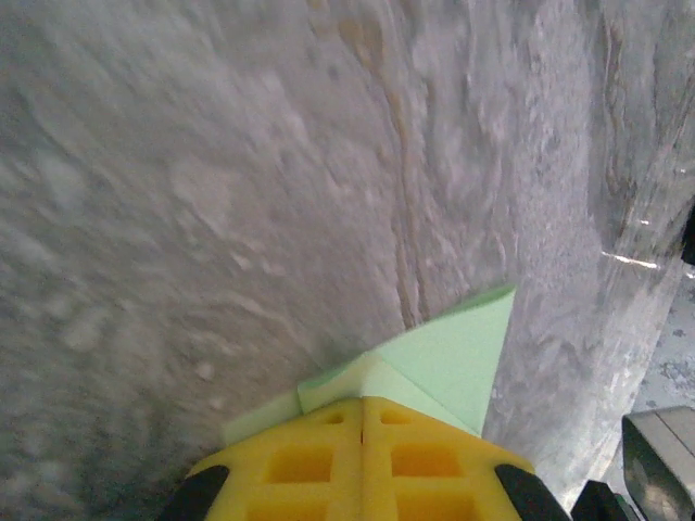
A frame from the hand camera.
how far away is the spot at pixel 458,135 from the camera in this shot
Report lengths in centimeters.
around 9.1 cm
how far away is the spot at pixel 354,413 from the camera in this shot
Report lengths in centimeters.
around 8.1 cm
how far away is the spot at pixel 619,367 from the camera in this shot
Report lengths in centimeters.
around 36.8 cm
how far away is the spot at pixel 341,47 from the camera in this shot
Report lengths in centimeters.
around 6.3 cm
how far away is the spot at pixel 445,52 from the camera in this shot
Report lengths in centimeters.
around 8.0 cm
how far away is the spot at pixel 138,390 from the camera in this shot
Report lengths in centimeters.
around 5.6 cm
